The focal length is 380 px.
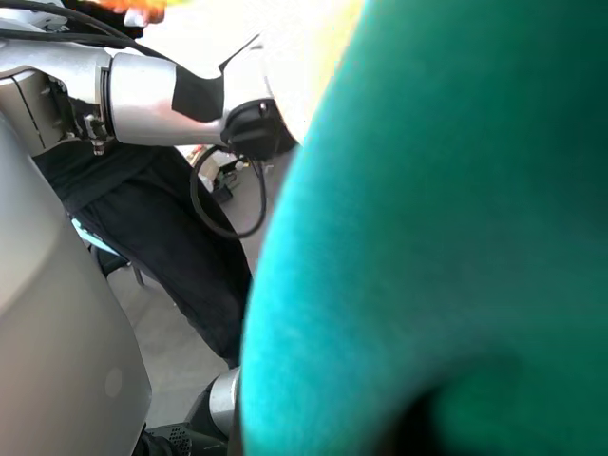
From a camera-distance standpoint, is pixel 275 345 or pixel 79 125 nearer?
pixel 275 345

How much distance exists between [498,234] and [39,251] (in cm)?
23.3

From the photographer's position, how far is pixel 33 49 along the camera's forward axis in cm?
27.2

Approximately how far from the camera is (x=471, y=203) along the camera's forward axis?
0.182 feet

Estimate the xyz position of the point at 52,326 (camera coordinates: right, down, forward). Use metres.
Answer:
(-0.138, 0.056, 0.209)

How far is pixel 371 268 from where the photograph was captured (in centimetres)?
5.8

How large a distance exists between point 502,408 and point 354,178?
0.045 meters

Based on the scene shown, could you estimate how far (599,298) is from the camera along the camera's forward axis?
54 millimetres

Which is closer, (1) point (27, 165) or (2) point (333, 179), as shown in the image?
(2) point (333, 179)

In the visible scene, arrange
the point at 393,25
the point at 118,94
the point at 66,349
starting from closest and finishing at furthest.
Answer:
the point at 393,25, the point at 66,349, the point at 118,94

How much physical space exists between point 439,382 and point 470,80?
47mm

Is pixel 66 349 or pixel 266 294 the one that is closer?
pixel 266 294

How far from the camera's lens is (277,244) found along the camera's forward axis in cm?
6.0

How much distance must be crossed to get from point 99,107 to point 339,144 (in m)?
0.299

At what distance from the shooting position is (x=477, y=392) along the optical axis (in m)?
0.061

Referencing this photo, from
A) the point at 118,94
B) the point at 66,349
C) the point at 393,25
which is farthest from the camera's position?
the point at 118,94

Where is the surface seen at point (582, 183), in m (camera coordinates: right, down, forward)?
(0.040, -0.006, 0.052)

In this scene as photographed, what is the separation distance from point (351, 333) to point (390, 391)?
0.042 feet

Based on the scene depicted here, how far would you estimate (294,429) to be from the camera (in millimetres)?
61

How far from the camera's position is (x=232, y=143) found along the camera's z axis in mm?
332

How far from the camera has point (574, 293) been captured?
0.055 m

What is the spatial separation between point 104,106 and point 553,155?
31.8 cm

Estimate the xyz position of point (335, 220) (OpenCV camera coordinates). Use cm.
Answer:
(0.6, -0.1, 5.7)
